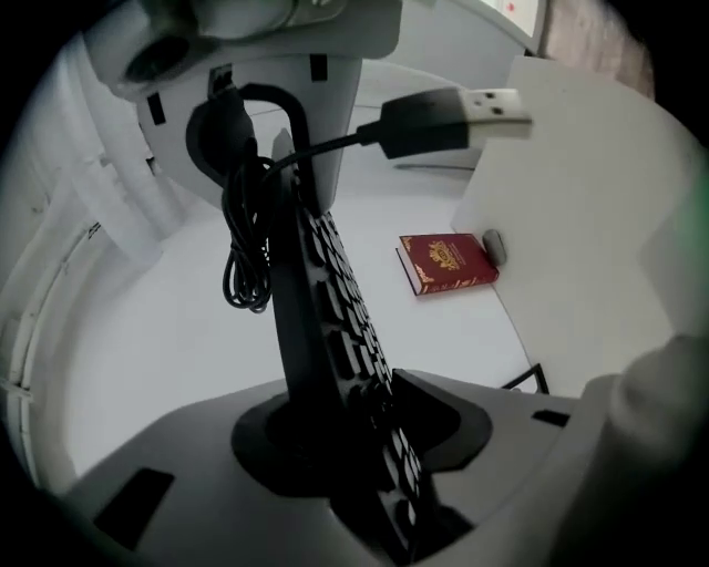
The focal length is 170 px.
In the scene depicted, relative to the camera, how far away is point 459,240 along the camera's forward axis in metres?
0.445

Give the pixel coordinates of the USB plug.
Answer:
[459, 114]

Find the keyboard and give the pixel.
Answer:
(332, 298)

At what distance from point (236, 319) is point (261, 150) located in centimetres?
74.6

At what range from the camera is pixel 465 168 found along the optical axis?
88.4cm

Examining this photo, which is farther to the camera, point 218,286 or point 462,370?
point 218,286

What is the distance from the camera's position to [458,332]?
0.355 m

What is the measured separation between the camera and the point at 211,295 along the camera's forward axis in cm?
41.6

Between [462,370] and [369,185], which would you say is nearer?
[462,370]

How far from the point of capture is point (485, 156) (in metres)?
0.344

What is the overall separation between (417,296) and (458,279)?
111 millimetres

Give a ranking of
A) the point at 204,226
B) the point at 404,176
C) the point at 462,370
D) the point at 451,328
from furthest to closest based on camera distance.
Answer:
the point at 404,176 → the point at 204,226 → the point at 451,328 → the point at 462,370

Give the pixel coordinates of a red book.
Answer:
(450,264)

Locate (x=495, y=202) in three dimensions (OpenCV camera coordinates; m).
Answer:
(0.405, -0.247, 0.373)

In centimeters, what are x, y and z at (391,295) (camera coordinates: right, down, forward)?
(8.9, 2.1, 41.4)

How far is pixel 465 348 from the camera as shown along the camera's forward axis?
0.335 meters

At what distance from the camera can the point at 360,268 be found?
459mm

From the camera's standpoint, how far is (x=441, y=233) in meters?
0.542

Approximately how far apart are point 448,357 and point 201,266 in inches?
32.01

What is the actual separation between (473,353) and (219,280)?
0.731 m
